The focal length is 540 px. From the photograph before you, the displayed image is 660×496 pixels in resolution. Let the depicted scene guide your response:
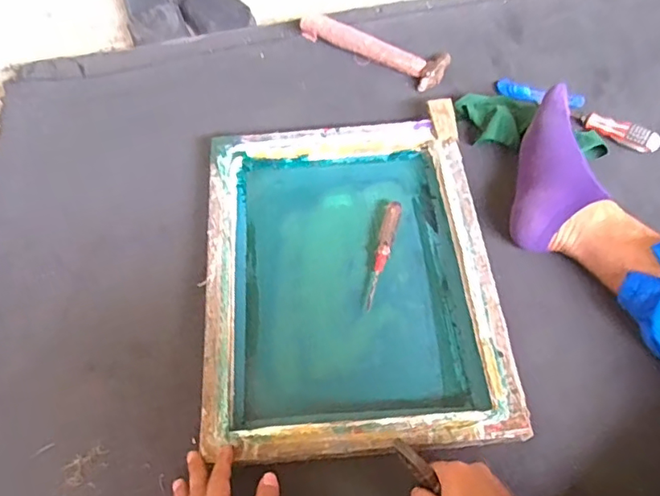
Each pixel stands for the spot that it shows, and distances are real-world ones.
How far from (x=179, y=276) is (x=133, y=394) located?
158 millimetres

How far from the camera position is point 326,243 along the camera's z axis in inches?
29.01

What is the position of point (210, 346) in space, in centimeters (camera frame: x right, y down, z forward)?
(-14.3, 11.7, 64.0)

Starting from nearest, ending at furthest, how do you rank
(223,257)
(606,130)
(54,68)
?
(223,257) → (606,130) → (54,68)

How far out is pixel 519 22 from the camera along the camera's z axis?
942 millimetres

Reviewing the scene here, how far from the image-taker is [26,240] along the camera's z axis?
722 mm

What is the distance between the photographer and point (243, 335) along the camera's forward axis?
679 millimetres

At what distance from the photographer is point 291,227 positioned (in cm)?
74.8

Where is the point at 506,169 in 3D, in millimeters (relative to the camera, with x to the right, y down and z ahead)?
(258, -115, 795)

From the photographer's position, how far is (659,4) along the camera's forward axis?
3.120 feet

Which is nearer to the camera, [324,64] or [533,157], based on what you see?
[533,157]

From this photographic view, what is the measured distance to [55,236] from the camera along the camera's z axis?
73.4 cm

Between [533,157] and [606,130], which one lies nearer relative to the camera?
[533,157]

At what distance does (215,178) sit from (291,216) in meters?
0.120

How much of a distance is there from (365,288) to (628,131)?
1.498 feet

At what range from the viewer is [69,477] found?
1.935ft

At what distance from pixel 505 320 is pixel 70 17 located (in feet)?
3.287

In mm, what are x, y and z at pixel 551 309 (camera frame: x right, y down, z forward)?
(270, 75, 664)

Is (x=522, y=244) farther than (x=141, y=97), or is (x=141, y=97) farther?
(x=141, y=97)

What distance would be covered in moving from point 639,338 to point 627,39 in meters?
0.579

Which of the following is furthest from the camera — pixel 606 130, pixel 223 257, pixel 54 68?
pixel 54 68

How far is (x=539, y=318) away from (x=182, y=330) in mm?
442

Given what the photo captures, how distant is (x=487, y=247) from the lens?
0.698m
